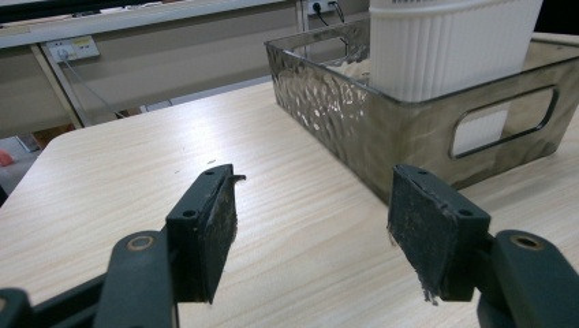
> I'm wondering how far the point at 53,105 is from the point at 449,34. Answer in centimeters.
approx. 169.7 cm
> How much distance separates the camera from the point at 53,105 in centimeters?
approx. 136.1 cm
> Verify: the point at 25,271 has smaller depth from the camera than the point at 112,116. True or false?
true
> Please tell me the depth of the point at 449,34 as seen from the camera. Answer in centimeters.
approx. 15.3 cm
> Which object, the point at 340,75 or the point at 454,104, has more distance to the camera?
the point at 340,75
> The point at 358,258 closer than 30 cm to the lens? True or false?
true
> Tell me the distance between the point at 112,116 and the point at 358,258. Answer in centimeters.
approx. 165.7 cm
